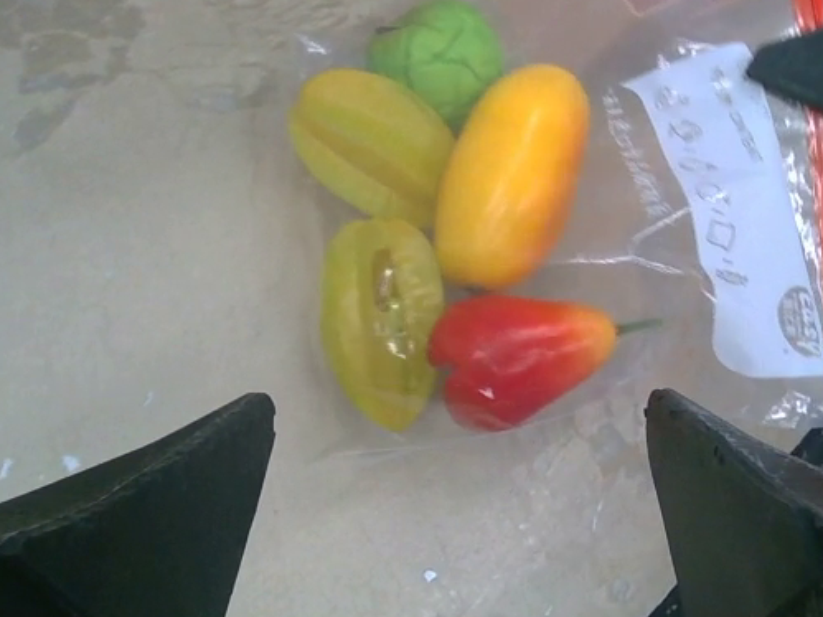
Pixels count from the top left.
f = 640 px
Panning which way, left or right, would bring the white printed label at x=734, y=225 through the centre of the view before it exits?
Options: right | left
right
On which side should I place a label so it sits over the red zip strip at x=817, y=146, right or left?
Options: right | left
right
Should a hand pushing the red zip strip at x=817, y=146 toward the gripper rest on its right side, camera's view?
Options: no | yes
yes
